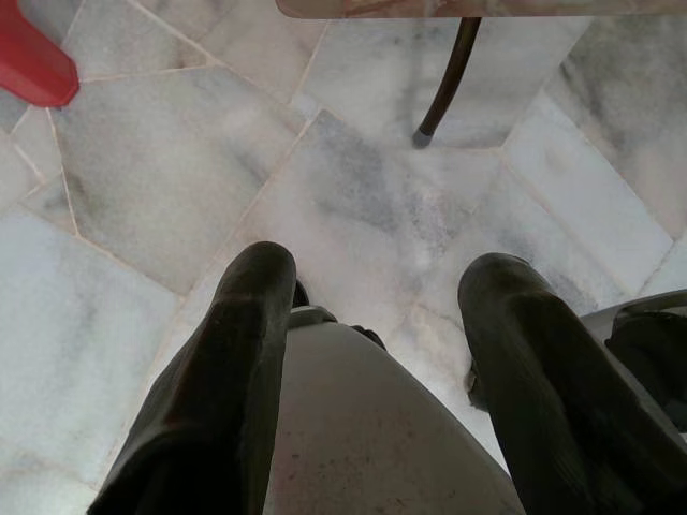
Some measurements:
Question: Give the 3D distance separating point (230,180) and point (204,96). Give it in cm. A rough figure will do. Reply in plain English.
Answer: In the real scene, point (230,180) and point (204,96) are separated by 13 cm, point to point.

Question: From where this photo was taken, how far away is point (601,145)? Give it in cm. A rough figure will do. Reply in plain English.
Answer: In this image, the depth of point (601,145) is roughly 69 cm.

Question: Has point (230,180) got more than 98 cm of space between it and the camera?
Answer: No

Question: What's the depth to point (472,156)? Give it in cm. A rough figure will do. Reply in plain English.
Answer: The camera is separated from point (472,156) by 66 cm.

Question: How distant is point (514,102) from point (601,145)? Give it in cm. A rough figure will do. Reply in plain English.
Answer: The actual distance between point (601,145) and point (514,102) is close to 16 cm.

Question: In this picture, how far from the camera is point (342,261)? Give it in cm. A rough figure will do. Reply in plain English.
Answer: Looking through the camera, point (342,261) is about 64 cm away.

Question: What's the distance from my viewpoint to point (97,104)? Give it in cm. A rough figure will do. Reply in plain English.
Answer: From where the picture was taken, point (97,104) is about 61 cm away.

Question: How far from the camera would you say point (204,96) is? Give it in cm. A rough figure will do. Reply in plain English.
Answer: The depth of point (204,96) is 62 cm.

